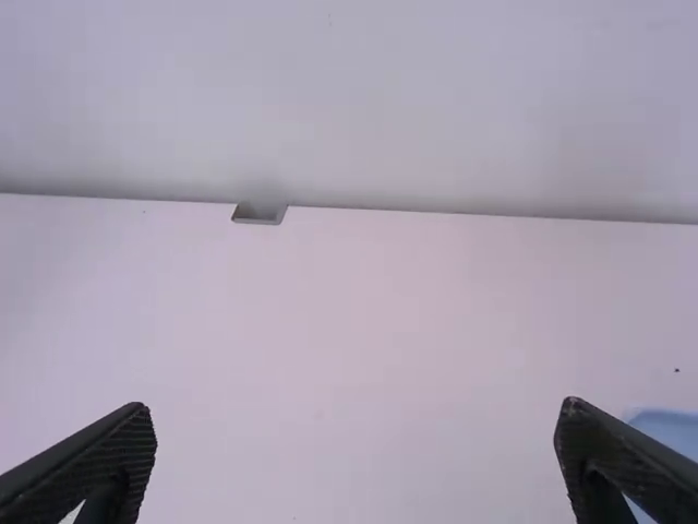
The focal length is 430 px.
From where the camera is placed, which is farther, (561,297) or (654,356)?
(561,297)

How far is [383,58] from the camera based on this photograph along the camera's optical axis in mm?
377

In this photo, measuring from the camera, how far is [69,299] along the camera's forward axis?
0.467 metres

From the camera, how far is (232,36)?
0.388m

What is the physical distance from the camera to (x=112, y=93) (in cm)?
46.4

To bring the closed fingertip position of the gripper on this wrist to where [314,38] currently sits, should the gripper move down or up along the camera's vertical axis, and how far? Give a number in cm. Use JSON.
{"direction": "up", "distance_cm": 23.6}

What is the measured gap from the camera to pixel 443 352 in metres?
0.374

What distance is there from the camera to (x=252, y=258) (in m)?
0.471

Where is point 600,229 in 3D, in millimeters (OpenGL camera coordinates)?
(256, 38, -434)

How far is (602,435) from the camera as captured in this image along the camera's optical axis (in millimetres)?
77

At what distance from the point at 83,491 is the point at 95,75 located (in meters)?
0.502

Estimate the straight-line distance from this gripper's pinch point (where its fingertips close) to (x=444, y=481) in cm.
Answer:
25.8

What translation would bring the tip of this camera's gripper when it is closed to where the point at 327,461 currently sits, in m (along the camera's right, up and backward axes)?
(-0.018, -0.116, -0.236)

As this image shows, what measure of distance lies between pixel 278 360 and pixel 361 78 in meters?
0.271

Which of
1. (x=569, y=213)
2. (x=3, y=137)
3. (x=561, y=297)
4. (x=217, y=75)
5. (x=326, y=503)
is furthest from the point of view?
(x=3, y=137)

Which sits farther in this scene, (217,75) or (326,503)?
(217,75)

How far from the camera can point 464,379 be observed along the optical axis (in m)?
0.357

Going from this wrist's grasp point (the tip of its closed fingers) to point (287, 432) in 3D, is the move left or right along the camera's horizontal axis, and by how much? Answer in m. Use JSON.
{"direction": "left", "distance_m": 0.052}

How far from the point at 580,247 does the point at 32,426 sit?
1.778 ft

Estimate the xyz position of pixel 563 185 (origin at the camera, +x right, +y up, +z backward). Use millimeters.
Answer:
(222, 86, -443)

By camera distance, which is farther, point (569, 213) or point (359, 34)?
point (569, 213)

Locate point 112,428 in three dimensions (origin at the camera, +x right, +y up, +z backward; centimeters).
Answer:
(-4.5, -3.1, -8.0)

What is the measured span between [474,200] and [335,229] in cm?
16.1

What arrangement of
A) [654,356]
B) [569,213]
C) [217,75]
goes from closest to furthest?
1. [654,356]
2. [217,75]
3. [569,213]

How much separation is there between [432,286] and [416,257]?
40 mm

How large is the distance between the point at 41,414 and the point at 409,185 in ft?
1.401

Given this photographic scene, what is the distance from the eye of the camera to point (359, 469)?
32.4 centimetres
